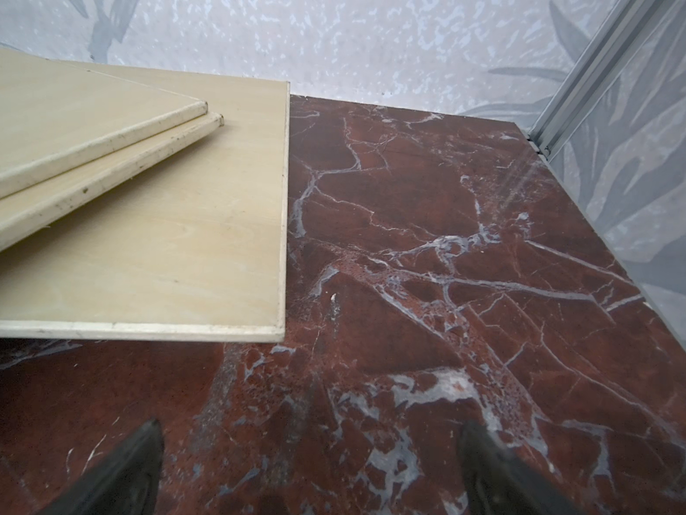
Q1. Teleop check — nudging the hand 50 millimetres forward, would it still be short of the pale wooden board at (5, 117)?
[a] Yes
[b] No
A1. a

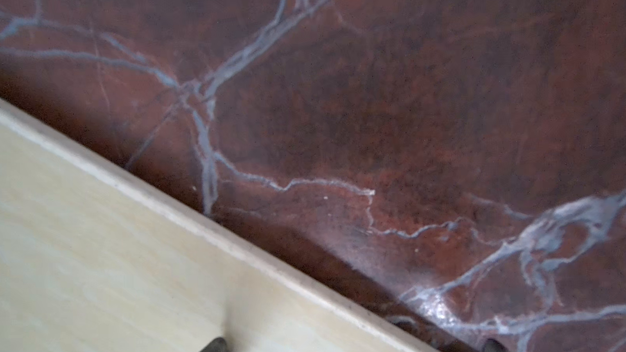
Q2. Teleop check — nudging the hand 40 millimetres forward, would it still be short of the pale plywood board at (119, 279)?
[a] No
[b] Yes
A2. a

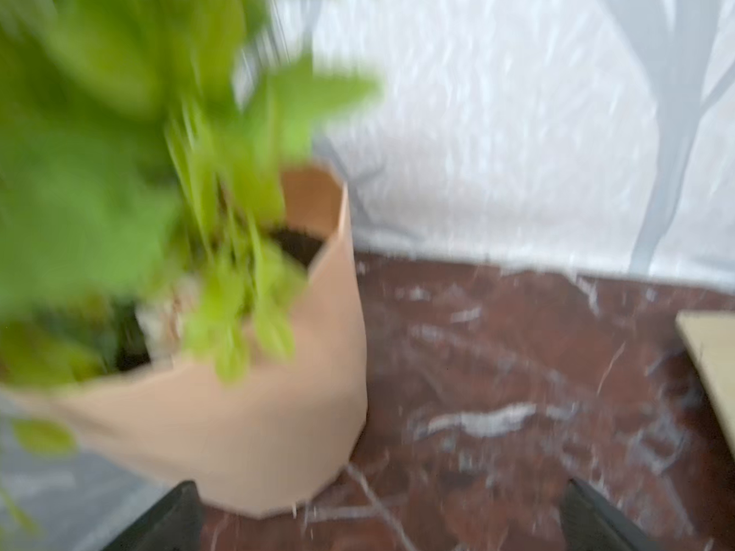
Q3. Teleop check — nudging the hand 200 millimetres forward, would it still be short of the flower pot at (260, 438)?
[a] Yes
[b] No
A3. b

